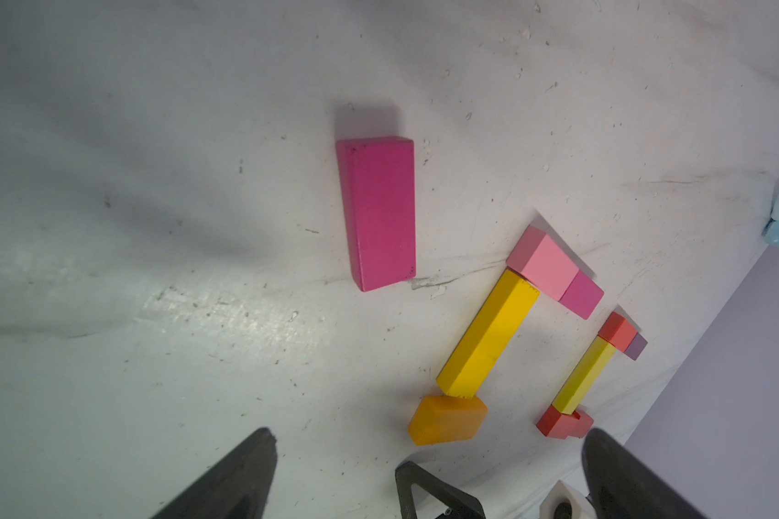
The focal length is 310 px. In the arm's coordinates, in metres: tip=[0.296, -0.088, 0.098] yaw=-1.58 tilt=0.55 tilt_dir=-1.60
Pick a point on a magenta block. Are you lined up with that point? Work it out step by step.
Magenta block: at (379, 214)
Going straight down, the gripper lands at: (347, 308)
Error right in the image ~ 0.015 m
Error up in the image ~ 0.049 m
Image right, in the arm's axes = (cos(yaw), sin(yaw)) = (cos(-1.58), sin(-1.58)) = (-0.009, -1.000)
Image up, in the arm's axes = (-sin(yaw), cos(yaw)) = (1.000, -0.009)
Move = error right * image right + error up * image up = 0.015 * (-0.009, -1.000) + 0.049 * (1.000, -0.009) = (0.049, -0.015) m
New position = tip + move = (0.296, -0.088) + (0.049, -0.015) = (0.345, -0.103) m
Length of the move = sqrt(0.049**2 + (-0.015)**2) = 0.051 m
Lined up (within 0.02 m)? 0.051 >= 0.02, so no
